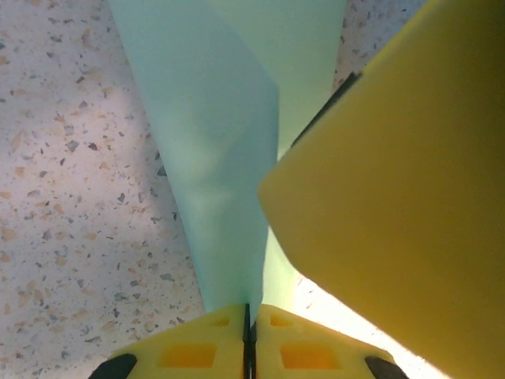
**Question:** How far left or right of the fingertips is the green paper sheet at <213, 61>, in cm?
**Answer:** left by 1.1 cm

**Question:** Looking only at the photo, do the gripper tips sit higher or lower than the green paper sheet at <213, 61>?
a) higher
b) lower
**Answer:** b

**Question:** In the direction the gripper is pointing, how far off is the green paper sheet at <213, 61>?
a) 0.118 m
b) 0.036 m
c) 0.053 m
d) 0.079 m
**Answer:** b

